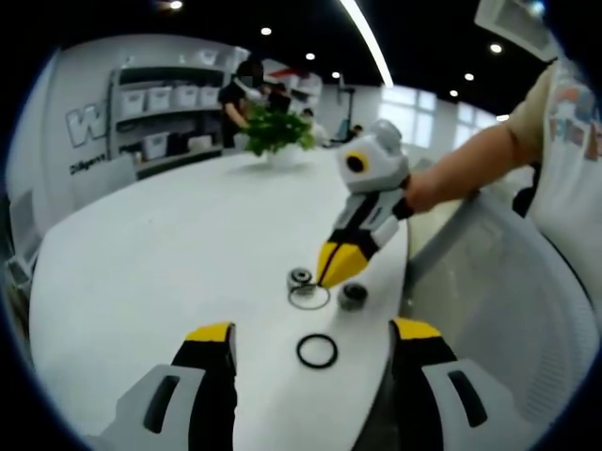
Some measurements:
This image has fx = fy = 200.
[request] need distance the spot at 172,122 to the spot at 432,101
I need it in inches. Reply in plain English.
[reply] As the crow flies, the spot at 172,122 to the spot at 432,101 is 210.6 inches.
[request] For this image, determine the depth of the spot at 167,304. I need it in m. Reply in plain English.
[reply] Relative to the camera, the spot at 167,304 sits at a depth of 0.219 metres.
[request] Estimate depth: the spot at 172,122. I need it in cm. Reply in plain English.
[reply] The z-distance from the camera to the spot at 172,122 is 190.1 centimetres.
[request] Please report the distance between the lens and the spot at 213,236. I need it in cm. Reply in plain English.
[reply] In camera coordinates, the spot at 213,236 has a depth of 38.2 centimetres.
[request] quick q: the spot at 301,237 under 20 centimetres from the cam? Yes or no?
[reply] No.
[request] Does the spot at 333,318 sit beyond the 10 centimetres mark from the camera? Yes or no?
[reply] Yes.
